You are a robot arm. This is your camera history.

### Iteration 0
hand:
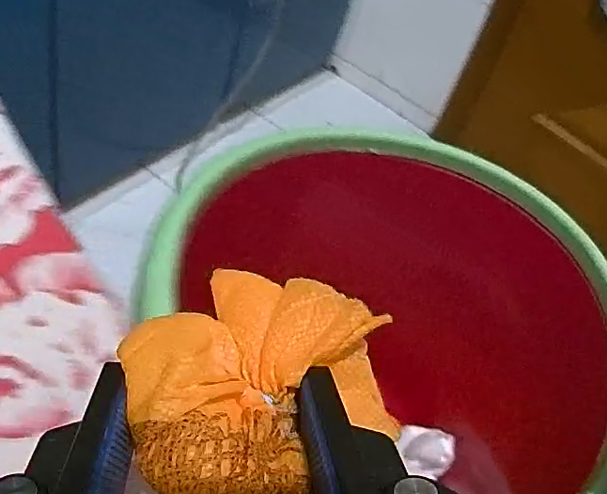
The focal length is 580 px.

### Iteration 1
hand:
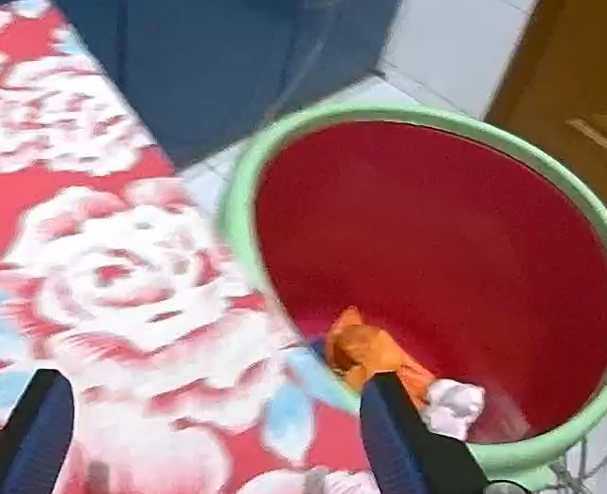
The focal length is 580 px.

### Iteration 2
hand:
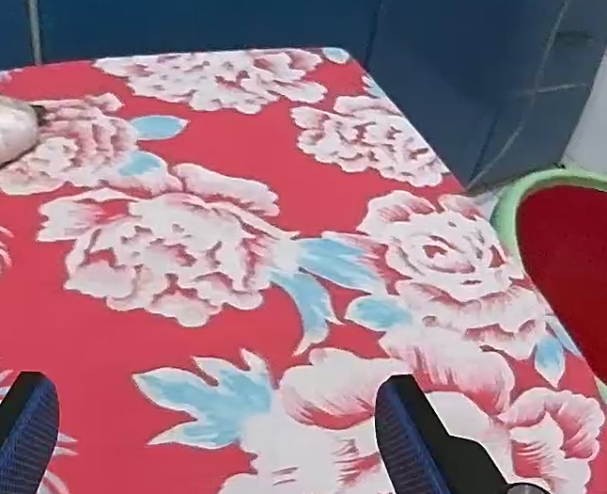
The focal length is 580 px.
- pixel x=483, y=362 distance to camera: 27.1 cm
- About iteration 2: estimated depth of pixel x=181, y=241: 29.7 cm
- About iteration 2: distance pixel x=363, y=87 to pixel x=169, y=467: 33.4 cm
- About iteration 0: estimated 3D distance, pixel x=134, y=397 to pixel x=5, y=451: 7.7 cm
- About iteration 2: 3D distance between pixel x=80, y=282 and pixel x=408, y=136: 25.0 cm
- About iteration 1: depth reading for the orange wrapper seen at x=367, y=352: 46.5 cm
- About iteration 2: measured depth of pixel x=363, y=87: 44.8 cm
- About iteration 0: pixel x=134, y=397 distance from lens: 10.5 cm
